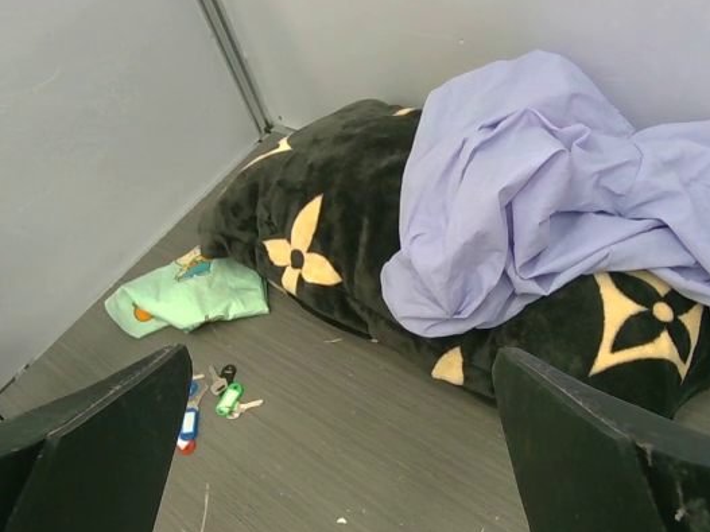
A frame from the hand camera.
Distance of the surface at [441, 54] relative to the surface at [132, 113]? Reply in plain English.

About 53.0 cm apart.

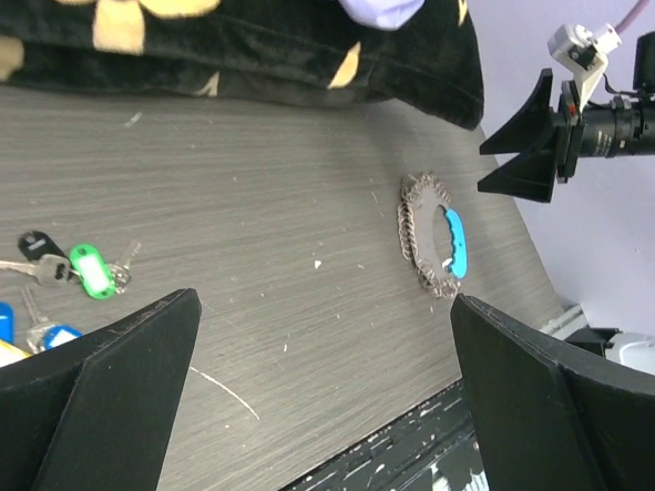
Distance of the surface at [367, 257] relative to the surface at [258, 112]? Reply in plain English.

About 22.3 cm apart.

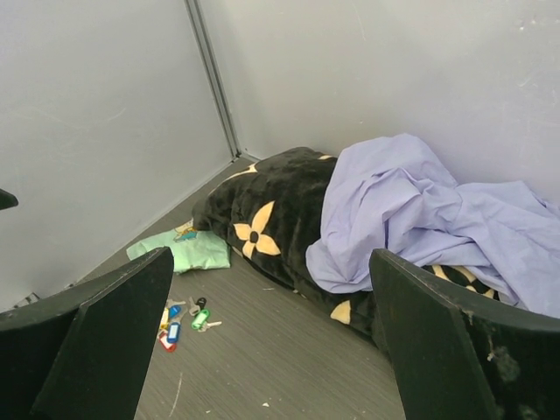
Distance of the surface at [119, 271] relative to the surface at [346, 353]? Reply in plain English.

About 62.7 cm apart.

